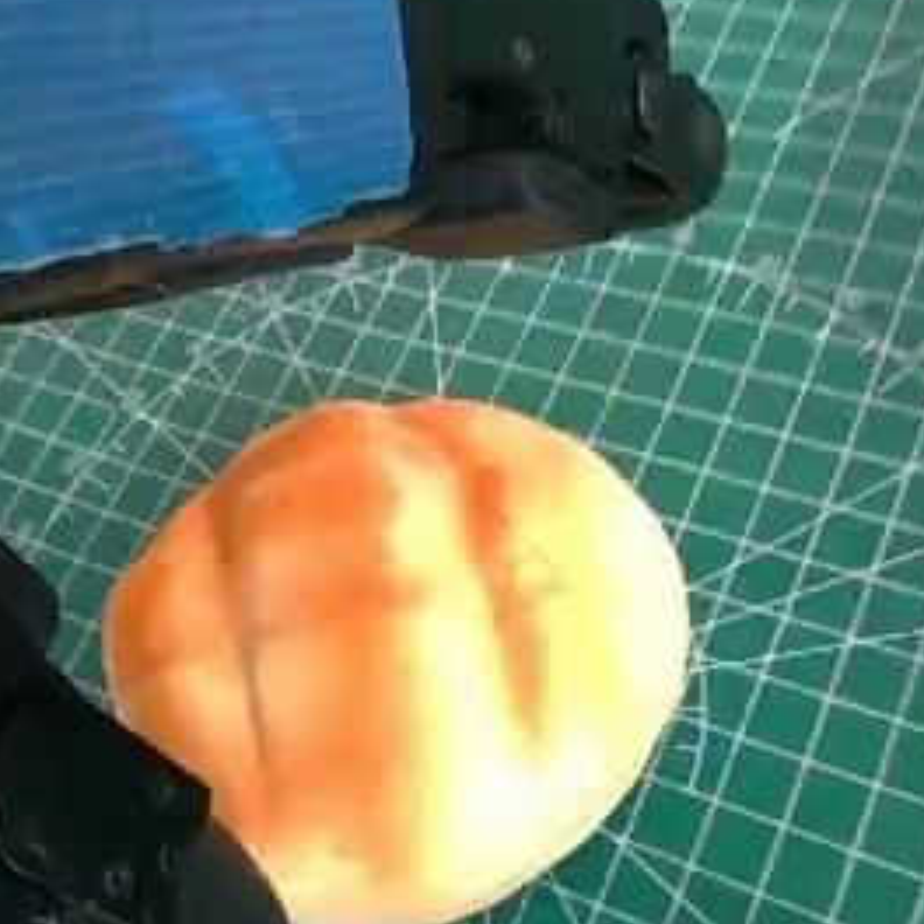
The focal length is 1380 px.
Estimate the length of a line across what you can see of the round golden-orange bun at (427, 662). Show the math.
Actual size: about 6.9 cm
Edge pixels: (243, 445), (580, 843)
Apparent size = sqrt((580 - 243)^2 + (843 - 445)^2) = 522 px
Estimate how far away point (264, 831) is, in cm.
16.0
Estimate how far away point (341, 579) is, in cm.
16.8
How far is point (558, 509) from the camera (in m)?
0.175
